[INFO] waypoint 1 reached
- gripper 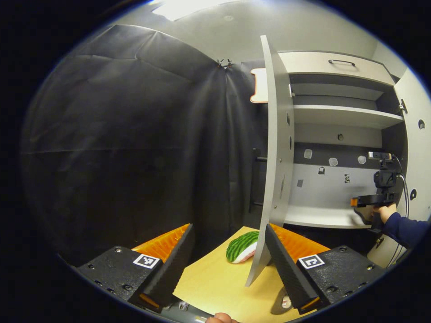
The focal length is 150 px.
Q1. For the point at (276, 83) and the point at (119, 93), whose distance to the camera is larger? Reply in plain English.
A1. It's the point at (119, 93).

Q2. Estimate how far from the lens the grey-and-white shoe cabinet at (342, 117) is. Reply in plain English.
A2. That's 346 mm.

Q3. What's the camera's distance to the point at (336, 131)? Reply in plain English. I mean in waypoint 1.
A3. About 452 mm from the camera.

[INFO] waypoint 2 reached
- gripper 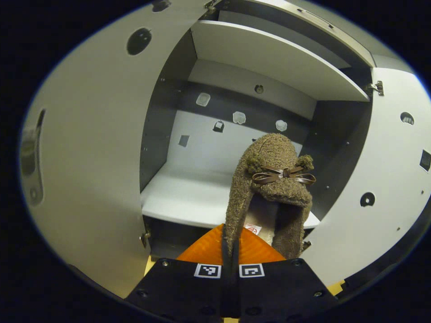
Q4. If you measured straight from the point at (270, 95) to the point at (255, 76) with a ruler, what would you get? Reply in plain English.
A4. About 68 mm apart.

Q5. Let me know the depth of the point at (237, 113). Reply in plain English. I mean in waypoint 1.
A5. About 926 mm.

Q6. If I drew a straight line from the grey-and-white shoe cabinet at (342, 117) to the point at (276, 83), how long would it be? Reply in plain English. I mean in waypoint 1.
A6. I'd say 380 mm.

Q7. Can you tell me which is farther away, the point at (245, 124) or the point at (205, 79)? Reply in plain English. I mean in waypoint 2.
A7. Probably the point at (245, 124).

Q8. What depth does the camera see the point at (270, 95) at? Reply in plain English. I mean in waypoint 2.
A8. 299 mm or so.

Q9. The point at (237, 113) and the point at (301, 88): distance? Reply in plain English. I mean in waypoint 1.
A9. About 500 mm.

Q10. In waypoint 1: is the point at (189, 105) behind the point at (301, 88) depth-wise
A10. yes

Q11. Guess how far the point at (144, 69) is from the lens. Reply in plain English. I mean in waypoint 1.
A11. The point at (144, 69) sits about 494 mm away.

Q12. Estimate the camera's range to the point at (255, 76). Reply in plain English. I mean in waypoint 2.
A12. I'd say 275 mm.

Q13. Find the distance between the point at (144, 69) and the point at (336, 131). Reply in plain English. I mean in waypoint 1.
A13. The distance is about 953 mm.

